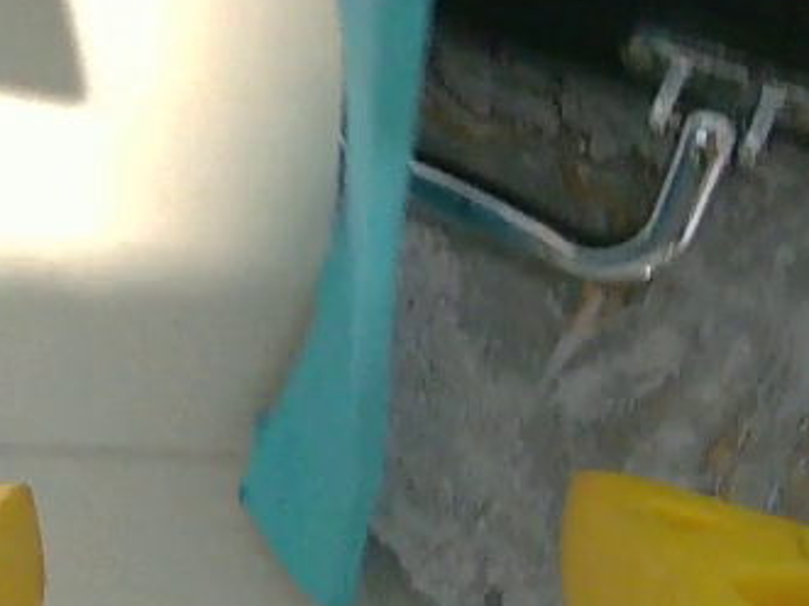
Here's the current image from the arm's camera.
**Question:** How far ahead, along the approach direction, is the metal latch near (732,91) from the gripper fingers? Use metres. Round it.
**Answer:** 0.08 metres

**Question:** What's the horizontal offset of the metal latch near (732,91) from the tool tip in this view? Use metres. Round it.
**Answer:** 0.07 metres to the right

